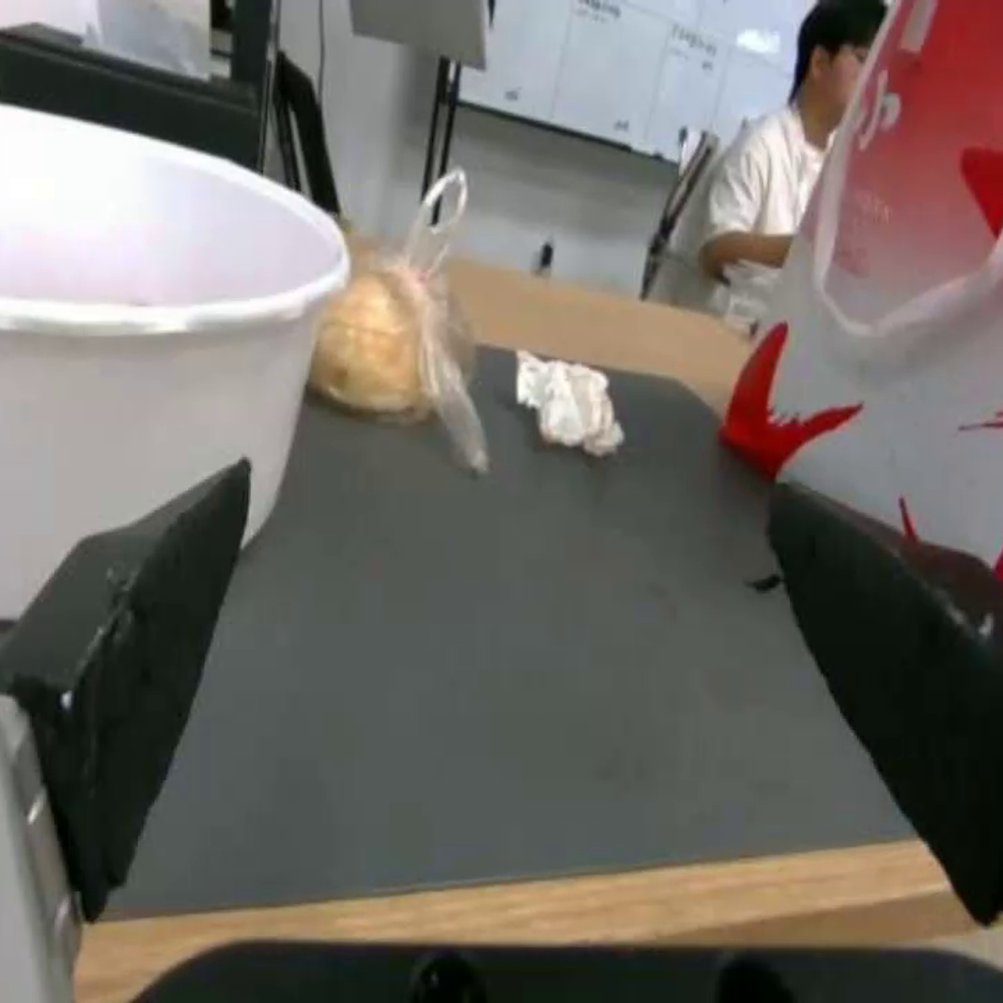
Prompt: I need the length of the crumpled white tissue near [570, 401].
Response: around 65 mm

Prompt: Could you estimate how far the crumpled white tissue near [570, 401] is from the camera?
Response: Somewhere near 440 mm.

